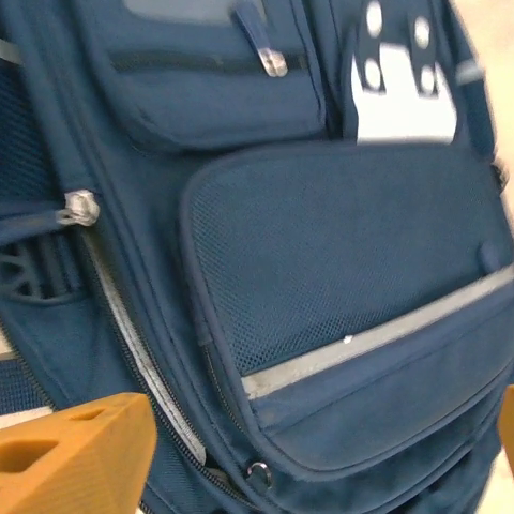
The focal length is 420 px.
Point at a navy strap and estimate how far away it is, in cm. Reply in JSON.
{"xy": [8, 393], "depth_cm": 18.1}
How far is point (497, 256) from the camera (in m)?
0.301
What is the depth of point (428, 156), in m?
0.287
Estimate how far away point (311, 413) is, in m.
0.180
